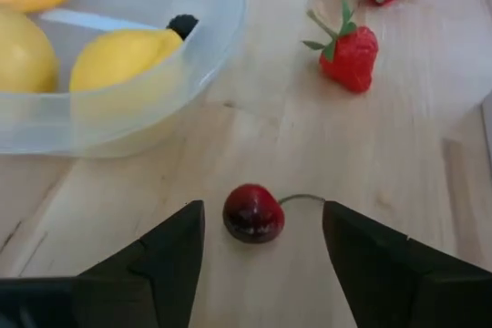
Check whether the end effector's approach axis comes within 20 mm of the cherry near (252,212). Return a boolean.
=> true
